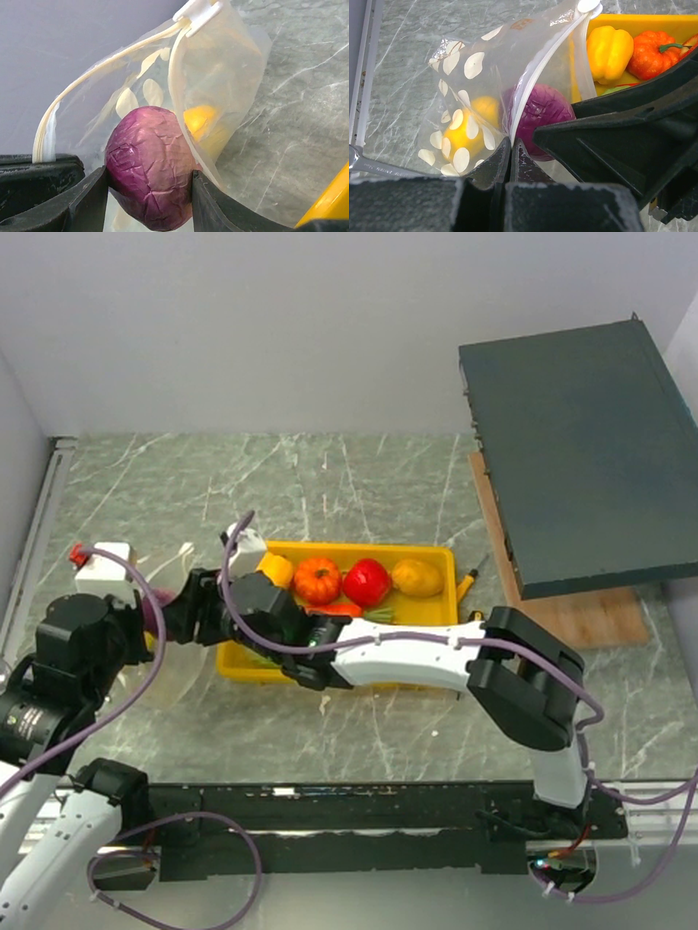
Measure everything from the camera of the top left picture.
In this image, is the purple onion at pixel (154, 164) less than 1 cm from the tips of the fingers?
no
